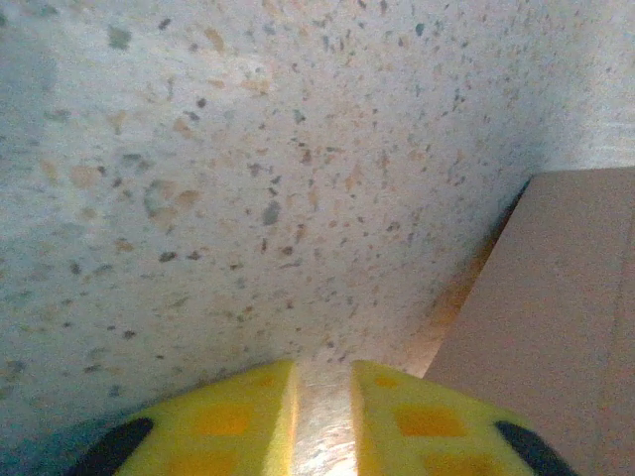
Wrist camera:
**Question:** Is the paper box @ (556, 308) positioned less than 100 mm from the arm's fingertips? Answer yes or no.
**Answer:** yes

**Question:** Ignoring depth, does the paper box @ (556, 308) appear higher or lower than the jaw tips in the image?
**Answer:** higher

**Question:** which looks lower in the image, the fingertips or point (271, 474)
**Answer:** point (271, 474)

